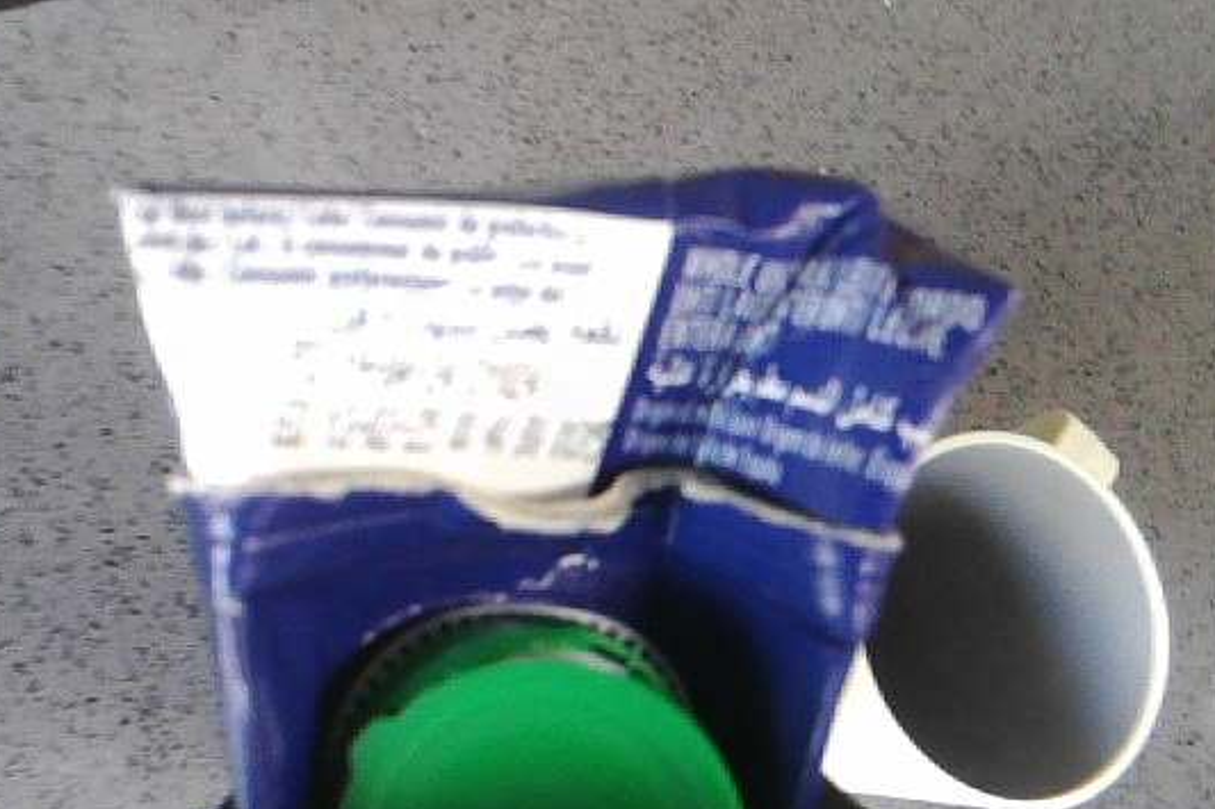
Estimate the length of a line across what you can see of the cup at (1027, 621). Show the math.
Real size ≈ 9.7 cm
Edges: (966, 805), (1091, 431)
Size in the image = √((1091 − 966)² + (805 − 431)²) = 394 px
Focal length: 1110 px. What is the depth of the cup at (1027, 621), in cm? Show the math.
Depth = focal length × real size ÷ size in the image = 1110 × 9.7 ÷ 394 = 27.3 cm
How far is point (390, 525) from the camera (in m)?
0.08
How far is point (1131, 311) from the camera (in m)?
0.40
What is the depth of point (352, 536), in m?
0.08
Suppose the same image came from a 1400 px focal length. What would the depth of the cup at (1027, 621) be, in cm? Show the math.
Depth = focal length × real size ÷ size in the image = 1400 × 9.7 ÷ 394 = 34.5 cm
